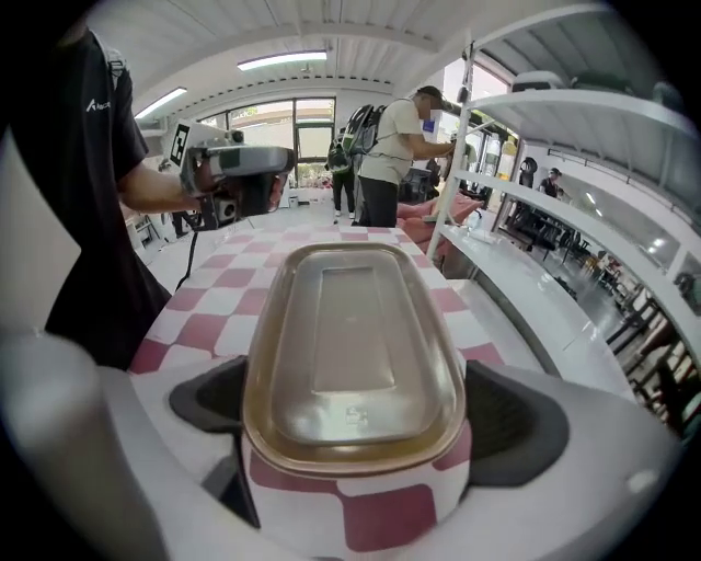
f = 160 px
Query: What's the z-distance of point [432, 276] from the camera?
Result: Somewhere near 0.37 metres.
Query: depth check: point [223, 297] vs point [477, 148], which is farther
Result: My answer is point [477, 148].
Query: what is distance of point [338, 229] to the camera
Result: Maybe 0.56 metres.
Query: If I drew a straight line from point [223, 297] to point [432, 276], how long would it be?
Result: Straight line: 0.45 metres.
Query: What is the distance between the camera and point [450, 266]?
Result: It's about 1.72 metres away.
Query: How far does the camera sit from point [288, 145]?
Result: Somewhere near 3.49 metres.
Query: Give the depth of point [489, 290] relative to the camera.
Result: Close to 1.31 metres.
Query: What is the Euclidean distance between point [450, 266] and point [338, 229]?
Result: Just about 1.65 metres.
